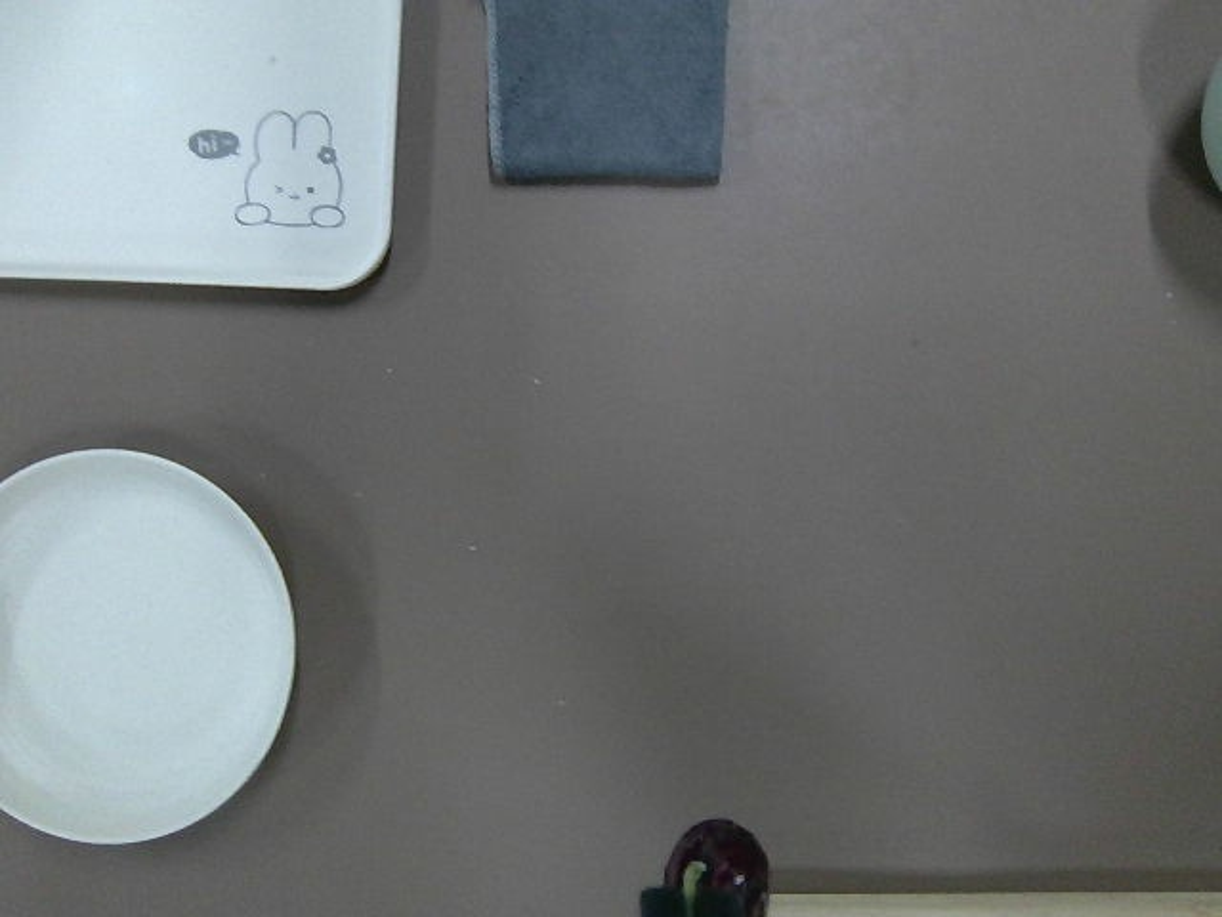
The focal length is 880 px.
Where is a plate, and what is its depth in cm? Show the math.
Position in the image: (146, 612)
Edges: (147, 455), (147, 839)
Apparent span = 839 - 455 = 384 px
Real span ≈ 19.6 cm
Distance = focal length × real span / apparent span = 880 × 19.6 / 384 = 44.9 cm
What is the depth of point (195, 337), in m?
0.479
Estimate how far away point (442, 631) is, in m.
0.467
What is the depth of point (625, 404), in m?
0.467
